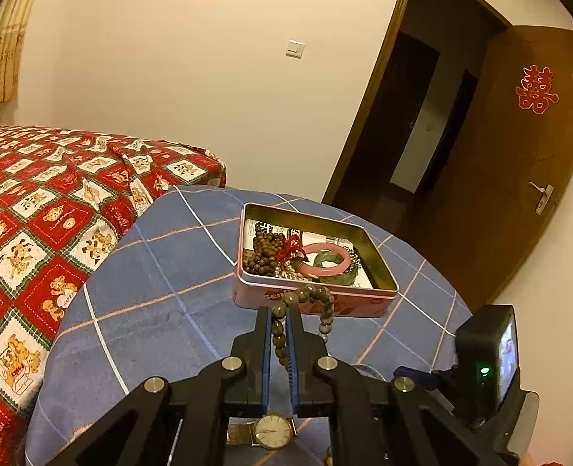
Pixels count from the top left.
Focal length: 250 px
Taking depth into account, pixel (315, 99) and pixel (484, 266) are 49.8 in apart.
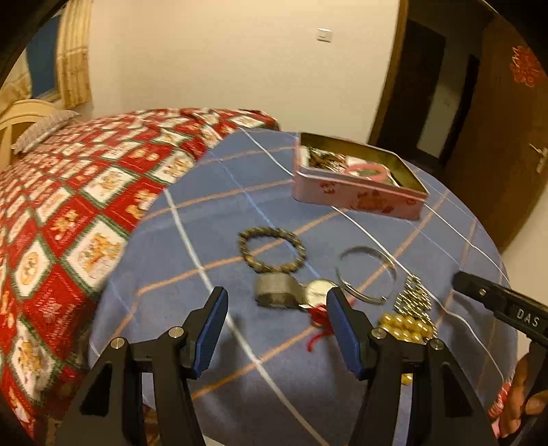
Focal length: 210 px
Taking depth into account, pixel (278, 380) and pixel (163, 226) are 6.8 in apart.
